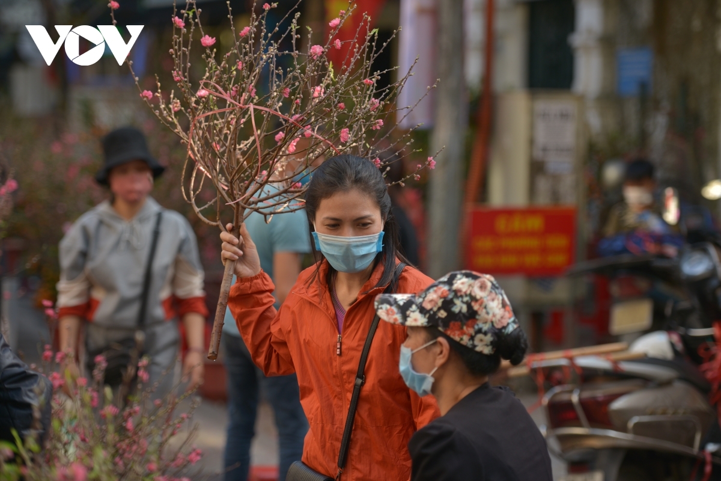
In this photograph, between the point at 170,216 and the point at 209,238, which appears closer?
the point at 170,216

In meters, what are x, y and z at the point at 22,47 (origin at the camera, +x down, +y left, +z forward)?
(-4.95, 8.69, 43.66)

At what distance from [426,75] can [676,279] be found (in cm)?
443

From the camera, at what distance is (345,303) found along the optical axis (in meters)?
4.82

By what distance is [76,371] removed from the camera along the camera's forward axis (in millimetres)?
6918

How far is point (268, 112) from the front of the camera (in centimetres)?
467

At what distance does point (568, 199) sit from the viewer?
14.1 m

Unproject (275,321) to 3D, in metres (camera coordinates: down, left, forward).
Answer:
(0.25, 0.26, 5.13)

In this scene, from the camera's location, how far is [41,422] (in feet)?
13.6

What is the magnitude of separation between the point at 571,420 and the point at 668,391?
474mm

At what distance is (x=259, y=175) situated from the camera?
4797 mm

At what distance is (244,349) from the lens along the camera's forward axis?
320 inches

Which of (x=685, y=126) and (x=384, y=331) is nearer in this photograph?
(x=384, y=331)

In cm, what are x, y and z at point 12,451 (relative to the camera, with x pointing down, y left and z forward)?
(48, 79, 388)

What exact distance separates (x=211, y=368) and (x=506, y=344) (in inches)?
385

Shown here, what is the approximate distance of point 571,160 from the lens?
13.9 meters

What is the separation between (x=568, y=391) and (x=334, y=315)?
3623 millimetres

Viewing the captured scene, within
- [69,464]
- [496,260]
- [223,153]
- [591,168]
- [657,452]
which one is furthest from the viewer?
[591,168]

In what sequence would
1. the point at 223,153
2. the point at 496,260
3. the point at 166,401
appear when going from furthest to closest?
the point at 496,260 > the point at 166,401 > the point at 223,153

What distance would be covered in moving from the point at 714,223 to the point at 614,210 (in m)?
2.24

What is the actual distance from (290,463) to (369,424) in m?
3.41

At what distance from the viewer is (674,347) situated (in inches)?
348

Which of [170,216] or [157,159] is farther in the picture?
[157,159]
